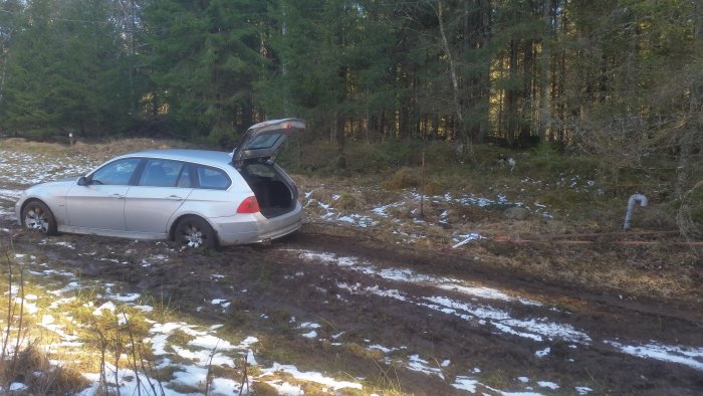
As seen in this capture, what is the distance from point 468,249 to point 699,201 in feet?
12.2

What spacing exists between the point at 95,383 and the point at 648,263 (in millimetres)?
7643

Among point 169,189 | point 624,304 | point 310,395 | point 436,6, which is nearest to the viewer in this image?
point 310,395

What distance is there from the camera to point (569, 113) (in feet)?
39.5

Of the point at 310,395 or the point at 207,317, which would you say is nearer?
the point at 310,395

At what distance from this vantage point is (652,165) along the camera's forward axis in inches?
391

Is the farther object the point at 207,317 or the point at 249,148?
the point at 249,148

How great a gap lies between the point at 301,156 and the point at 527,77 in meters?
7.81

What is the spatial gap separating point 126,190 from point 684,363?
7.57 metres

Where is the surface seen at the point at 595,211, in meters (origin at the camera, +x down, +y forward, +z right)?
(0.28, 11.66, 4.96)

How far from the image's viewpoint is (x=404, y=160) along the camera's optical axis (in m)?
19.8

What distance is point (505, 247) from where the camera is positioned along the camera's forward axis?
906 cm

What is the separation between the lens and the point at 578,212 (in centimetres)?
1189

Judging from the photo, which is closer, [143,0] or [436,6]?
[436,6]

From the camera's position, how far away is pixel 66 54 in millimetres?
31641

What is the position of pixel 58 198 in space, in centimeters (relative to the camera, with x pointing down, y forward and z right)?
(1, 913, -467)

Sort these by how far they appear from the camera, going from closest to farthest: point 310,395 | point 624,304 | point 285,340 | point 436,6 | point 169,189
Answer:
point 310,395, point 285,340, point 624,304, point 169,189, point 436,6

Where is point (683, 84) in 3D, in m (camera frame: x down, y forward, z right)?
(-1.59, 8.04, 4.66)

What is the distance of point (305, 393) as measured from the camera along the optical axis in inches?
166

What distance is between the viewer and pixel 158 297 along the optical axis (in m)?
6.47

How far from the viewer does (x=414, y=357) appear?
5070 mm

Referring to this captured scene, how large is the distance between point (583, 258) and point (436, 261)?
2312 millimetres

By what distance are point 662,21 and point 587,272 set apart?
4394 millimetres
